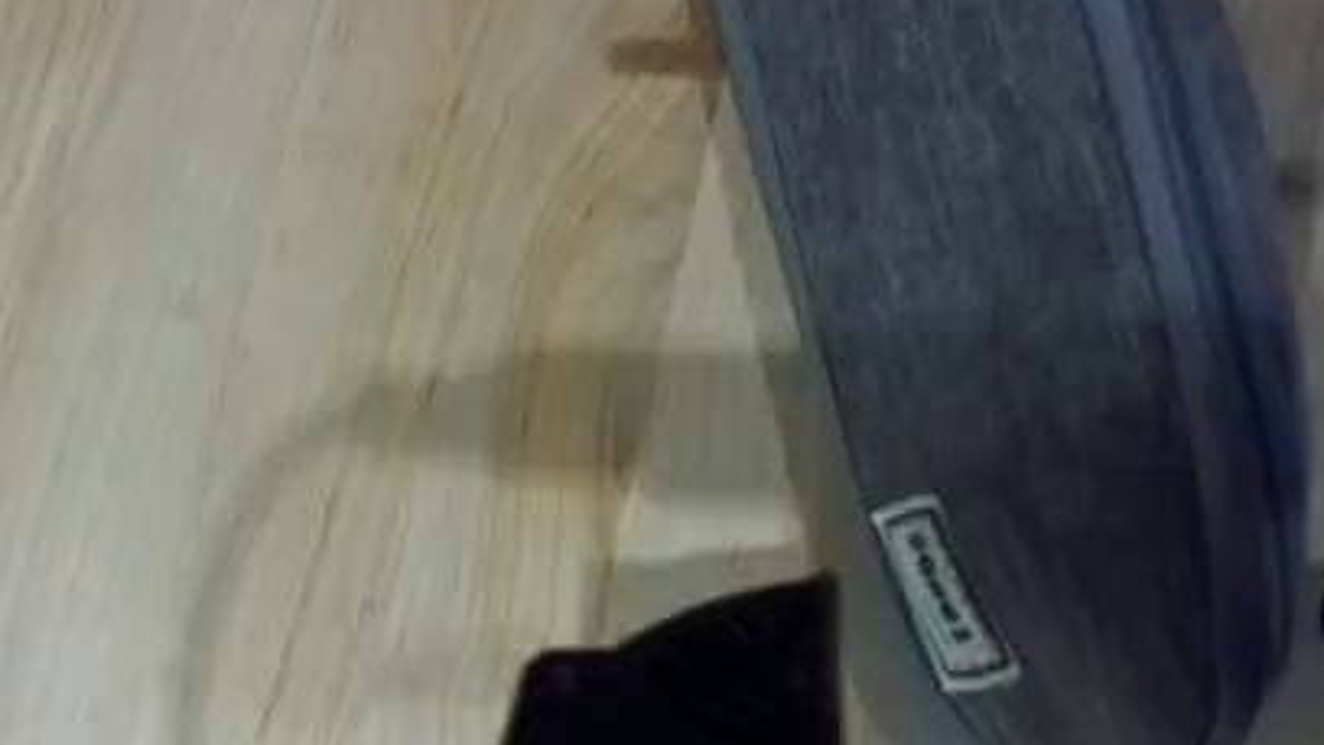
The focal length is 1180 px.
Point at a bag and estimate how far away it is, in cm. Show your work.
Position in the image: (1006, 339)
Endpoints: (832, 395), (1285, 276)
Apparent size = sqrt((1285 - 832)**2 + (395 - 276)**2) = 468 px
True size ~ 8.3 cm
Distance from the camera = focal length * true size / apparent size = 1180 * 8.3 / 468 = 20.9 cm
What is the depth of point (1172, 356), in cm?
18.8
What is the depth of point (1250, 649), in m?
0.192
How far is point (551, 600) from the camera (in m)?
0.259
